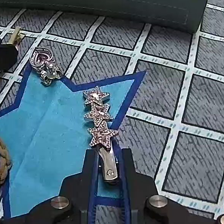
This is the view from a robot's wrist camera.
Checking: how far is the purple heart pendant @ [45, 63] from my camera right now in centimetres? Roughly is fine. Digits only.
16
Please tell me whether the grey-green tray @ [74, 2] or the blue star mat @ [51, 135] is farther from the camera.
grey-green tray
Checking: how far is the star rhinestone clip @ [99, 120] from my camera right now in centimetres? Roughly is fine. Digits only.
14
